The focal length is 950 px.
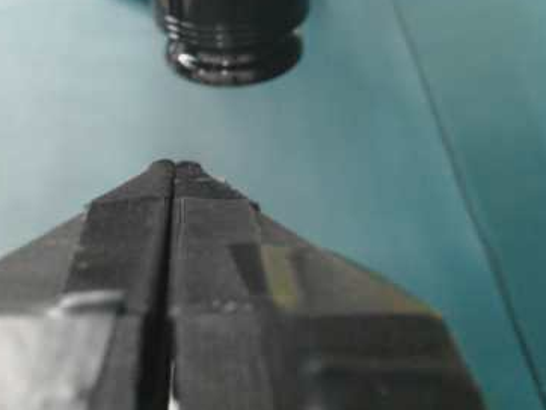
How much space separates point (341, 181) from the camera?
22.25 inches

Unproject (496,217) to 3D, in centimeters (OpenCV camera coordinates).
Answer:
(12.5, 0.7, 53.5)

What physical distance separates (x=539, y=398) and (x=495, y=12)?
364mm

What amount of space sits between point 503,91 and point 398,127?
0.082 m

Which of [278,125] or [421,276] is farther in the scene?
[278,125]

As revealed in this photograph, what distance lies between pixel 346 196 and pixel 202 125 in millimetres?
115

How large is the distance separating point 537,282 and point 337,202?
12.1 cm

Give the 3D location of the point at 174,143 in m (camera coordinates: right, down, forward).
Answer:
(-0.063, -0.039, 0.597)

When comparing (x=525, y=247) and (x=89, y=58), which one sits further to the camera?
(x=89, y=58)

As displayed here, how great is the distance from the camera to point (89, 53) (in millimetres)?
685

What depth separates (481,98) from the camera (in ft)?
2.059

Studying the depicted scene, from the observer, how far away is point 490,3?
725 millimetres

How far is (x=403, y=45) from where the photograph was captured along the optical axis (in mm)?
681

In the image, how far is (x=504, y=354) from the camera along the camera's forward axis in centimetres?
46.0

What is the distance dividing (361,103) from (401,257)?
0.148 metres

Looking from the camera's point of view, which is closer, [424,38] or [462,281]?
[462,281]

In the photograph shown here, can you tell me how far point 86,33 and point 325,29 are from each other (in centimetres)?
17.9

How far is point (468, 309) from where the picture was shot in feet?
1.585

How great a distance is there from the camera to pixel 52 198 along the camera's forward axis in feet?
1.834

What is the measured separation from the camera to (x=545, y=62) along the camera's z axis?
0.659m

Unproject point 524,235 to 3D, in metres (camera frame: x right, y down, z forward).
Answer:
(0.137, 0.017, 0.524)
